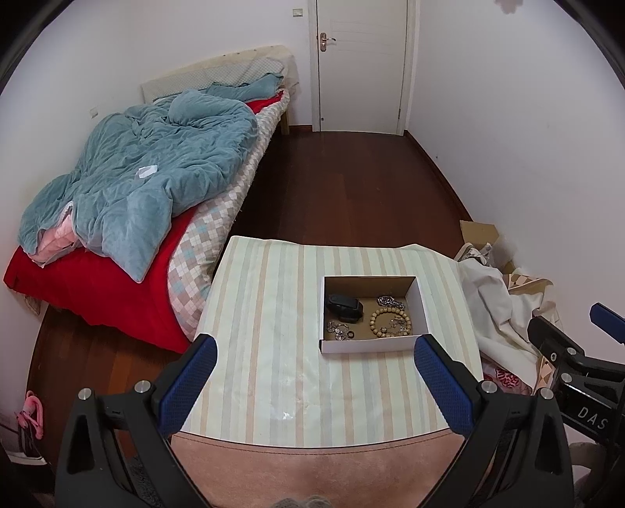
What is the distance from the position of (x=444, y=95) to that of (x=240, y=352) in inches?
75.68

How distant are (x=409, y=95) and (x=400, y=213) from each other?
1.476 meters

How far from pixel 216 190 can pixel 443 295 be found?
677mm

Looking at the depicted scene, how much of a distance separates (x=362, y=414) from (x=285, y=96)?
80.91 inches

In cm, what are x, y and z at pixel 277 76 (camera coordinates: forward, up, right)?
(156.9, 162.0, -31.0)

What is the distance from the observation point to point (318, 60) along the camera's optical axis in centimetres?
157.0

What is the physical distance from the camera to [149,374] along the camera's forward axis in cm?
75.7

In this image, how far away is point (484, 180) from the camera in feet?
3.318

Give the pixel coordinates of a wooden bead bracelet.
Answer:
(390,321)

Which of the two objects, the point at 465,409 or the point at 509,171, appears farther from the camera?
the point at 509,171

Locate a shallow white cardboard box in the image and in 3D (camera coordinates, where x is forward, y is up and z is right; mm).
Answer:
(367,346), at (374, -134, 89)

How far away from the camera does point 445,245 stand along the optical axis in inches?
46.74

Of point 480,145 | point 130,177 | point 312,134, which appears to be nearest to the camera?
point 130,177

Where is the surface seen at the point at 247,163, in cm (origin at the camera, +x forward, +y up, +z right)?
(88.6, 41.1, -27.0)

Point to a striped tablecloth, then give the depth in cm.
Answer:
(274,332), 43.6 cm

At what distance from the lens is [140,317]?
53.5 cm

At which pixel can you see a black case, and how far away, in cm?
(344,306), 41.3 cm

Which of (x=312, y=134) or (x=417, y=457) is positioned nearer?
(x=417, y=457)

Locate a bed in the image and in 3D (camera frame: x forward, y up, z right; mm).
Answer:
(129, 188), at (516, 224, -536)

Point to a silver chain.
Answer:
(391, 302)

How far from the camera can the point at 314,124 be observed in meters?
2.117

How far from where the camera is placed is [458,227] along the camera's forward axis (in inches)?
50.29

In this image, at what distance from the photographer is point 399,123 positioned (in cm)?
203.4
